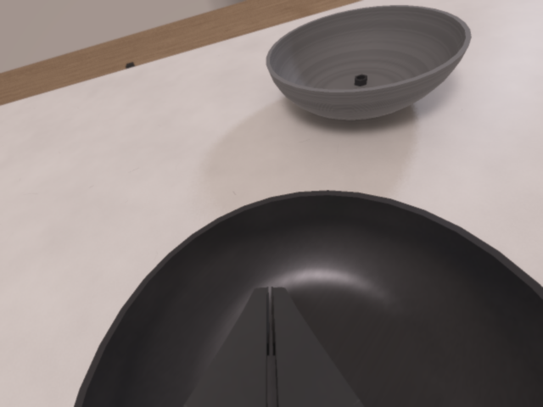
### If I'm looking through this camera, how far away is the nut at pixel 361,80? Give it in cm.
Approx. 22.6 cm

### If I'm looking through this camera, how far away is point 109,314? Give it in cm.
Approx. 14.6 cm

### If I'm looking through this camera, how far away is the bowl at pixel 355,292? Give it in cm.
Approx. 12.3 cm

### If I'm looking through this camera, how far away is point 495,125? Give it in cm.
Approx. 17.7 cm

